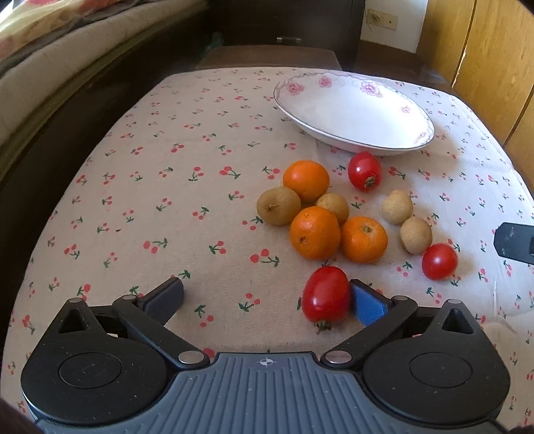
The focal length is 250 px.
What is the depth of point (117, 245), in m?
0.170
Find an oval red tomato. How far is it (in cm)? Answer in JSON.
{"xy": [364, 169], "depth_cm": 18.9}
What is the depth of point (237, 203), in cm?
19.7
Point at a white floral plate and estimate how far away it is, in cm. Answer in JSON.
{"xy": [354, 113], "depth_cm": 27.5}
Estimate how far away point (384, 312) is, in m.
0.096
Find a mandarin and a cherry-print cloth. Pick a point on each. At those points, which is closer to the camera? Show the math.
Mandarin: pixel (314, 231), depth ≈ 15.0 cm
Cherry-print cloth: pixel (162, 199), depth ≈ 19.8 cm
Compare the depths: 15.0 < 19.8
Answer: mandarin
